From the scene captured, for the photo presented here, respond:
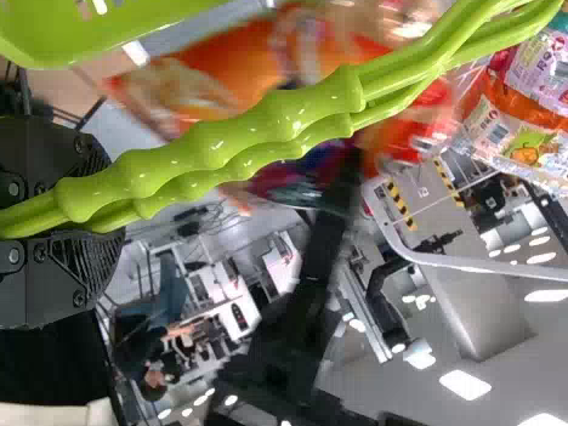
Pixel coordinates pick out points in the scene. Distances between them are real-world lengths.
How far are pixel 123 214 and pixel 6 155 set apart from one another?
0.038m

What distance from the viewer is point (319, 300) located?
32.4 cm

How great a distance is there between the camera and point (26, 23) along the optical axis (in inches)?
12.43

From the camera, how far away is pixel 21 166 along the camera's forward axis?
0.146m

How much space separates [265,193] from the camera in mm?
306

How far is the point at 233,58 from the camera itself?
266mm

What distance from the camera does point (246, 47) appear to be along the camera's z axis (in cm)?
26.6

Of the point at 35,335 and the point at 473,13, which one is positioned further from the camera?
the point at 35,335

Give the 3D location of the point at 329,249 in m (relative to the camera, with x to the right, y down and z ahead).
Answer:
(0.031, 0.025, 0.327)

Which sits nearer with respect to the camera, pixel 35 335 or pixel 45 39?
pixel 45 39

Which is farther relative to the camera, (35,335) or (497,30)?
(35,335)

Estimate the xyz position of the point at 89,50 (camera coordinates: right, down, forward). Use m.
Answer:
(-0.135, -0.113, 0.330)

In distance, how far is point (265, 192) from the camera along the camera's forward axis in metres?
0.305

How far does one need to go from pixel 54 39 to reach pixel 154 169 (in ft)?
0.828

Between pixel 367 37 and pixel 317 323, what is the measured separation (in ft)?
0.592

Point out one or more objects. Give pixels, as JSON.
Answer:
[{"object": "basket handle", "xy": [227, 159]}]

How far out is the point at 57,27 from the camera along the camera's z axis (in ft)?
1.063

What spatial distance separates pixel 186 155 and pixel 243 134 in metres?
0.016
